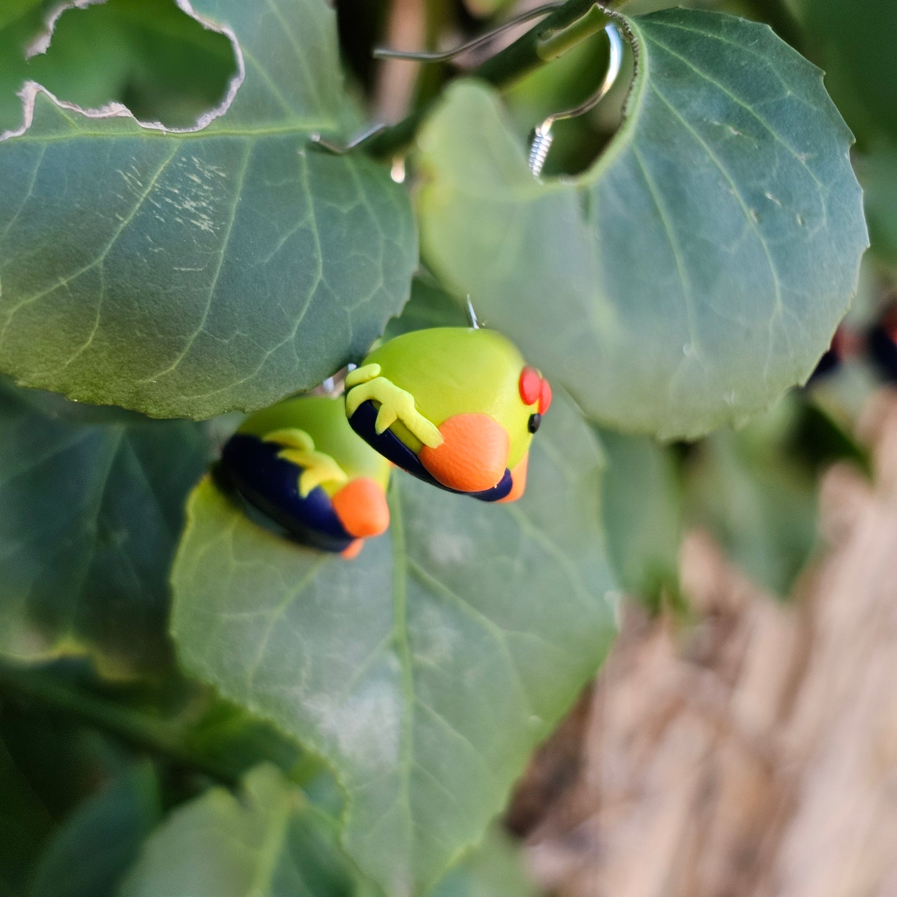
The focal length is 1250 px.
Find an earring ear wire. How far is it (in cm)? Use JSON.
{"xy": [578, 110], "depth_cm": 12.7}
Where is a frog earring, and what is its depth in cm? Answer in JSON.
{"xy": [451, 409], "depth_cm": 10.0}
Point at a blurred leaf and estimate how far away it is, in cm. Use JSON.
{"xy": [659, 229], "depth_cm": 10.1}
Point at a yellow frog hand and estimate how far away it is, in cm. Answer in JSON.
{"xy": [389, 405], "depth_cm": 10.0}
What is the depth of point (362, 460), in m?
0.119
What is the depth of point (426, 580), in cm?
14.1
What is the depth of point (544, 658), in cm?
14.6
